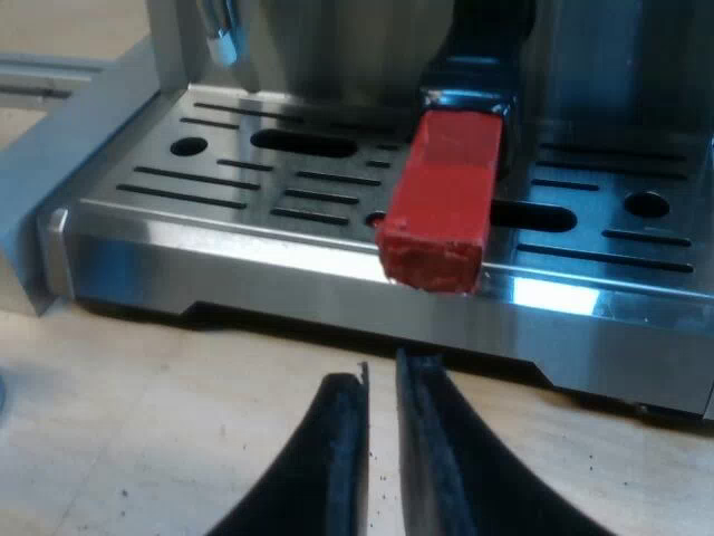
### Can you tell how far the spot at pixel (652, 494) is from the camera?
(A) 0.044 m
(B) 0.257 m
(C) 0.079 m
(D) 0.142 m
B

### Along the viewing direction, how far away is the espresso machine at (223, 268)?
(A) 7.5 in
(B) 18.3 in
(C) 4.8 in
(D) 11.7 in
D

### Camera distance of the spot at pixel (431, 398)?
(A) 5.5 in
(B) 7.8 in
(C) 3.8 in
C

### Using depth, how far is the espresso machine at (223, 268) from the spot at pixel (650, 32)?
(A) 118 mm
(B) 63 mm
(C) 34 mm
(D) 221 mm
D

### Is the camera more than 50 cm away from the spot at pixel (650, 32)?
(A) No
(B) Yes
A

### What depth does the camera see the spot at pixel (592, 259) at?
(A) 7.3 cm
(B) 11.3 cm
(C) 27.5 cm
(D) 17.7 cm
C

